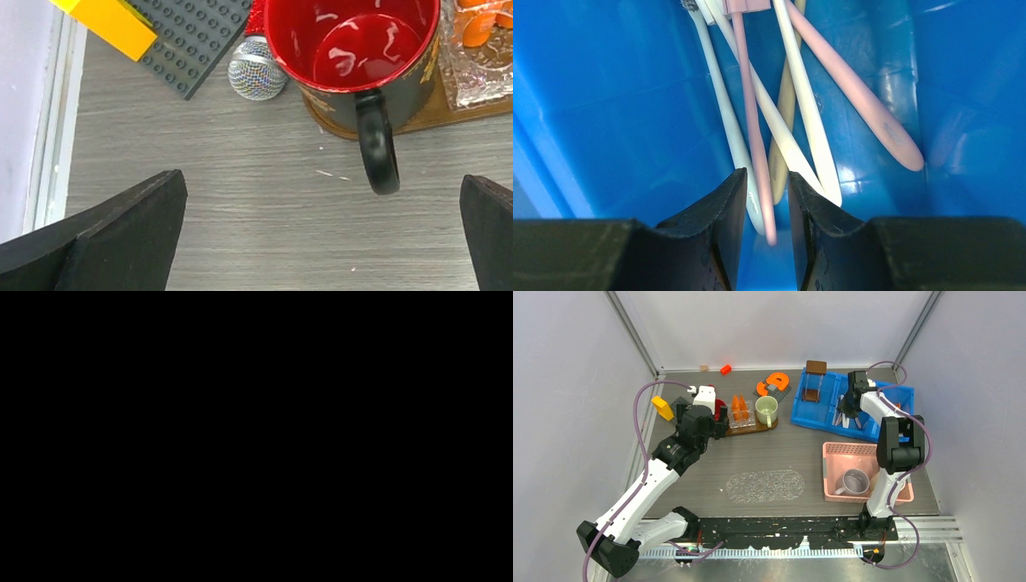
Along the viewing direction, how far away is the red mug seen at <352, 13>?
0.360 metres

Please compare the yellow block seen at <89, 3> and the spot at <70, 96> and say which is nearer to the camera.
the yellow block seen at <89, 3>

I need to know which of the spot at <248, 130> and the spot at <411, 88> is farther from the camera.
the spot at <248, 130>

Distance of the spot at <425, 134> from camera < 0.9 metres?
yep

